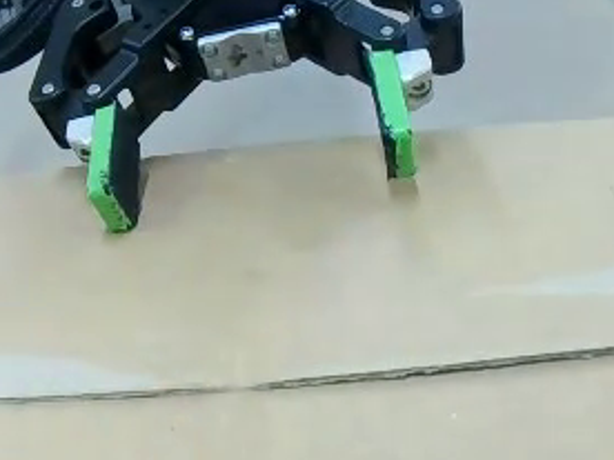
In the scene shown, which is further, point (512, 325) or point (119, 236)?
point (119, 236)

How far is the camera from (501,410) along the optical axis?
0.167 m

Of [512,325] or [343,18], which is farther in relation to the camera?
[343,18]

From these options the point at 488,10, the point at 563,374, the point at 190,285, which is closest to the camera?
the point at 563,374

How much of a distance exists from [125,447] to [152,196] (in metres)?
0.119

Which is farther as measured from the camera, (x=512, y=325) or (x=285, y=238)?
(x=285, y=238)

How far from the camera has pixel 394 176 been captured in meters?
0.260

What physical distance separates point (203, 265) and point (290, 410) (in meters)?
0.074

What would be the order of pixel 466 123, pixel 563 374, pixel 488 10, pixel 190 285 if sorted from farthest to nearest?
pixel 488 10 → pixel 466 123 → pixel 190 285 → pixel 563 374

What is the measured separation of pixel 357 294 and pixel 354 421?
2.15 inches

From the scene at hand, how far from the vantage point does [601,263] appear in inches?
8.55

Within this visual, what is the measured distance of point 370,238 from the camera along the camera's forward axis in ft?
0.781

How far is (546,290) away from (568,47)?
424 mm

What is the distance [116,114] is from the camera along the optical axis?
261 mm

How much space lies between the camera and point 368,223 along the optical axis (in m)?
0.245

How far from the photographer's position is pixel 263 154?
0.285 metres

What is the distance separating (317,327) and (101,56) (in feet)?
0.465

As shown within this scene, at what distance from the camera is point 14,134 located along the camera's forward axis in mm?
559

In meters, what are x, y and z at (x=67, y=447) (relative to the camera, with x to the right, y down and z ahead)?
(-0.054, 0.048, 0.170)

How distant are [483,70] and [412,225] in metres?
0.352

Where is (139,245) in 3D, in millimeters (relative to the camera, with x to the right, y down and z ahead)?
(-53, 5, 249)

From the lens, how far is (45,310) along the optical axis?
218mm

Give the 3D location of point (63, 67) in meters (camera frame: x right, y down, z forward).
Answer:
(-0.087, -0.058, 0.276)
